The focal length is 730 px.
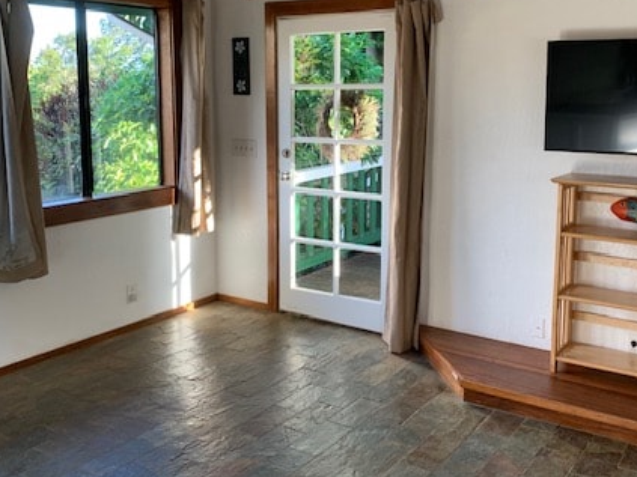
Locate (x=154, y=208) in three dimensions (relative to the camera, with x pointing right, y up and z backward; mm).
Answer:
(-1083, 201, -4864)

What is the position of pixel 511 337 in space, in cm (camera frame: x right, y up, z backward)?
(111, -57, -424)

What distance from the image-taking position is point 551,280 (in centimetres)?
405

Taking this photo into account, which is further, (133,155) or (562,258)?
(133,155)

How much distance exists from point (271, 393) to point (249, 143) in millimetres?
1912

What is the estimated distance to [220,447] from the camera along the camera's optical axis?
3.33 metres

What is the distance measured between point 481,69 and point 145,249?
2.42m

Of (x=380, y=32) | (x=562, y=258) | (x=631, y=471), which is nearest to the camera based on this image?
(x=631, y=471)

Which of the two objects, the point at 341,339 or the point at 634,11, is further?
the point at 341,339

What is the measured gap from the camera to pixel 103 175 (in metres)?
4.59

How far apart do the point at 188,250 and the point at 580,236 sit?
8.93 feet

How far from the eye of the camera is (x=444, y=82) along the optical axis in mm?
4210

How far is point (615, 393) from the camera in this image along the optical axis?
140 inches

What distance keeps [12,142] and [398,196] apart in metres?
2.10

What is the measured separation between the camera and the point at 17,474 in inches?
123

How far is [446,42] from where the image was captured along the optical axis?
164 inches

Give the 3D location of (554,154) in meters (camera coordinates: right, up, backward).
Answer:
(1.27, 0.45, -3.90)

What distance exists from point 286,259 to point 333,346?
31.6 inches

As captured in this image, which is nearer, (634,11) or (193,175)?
(634,11)

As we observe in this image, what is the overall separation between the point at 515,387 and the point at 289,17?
8.78ft

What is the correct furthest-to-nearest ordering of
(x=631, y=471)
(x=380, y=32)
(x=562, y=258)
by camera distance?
1. (x=380, y=32)
2. (x=562, y=258)
3. (x=631, y=471)

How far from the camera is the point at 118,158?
4673 millimetres

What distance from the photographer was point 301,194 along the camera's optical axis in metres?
4.96
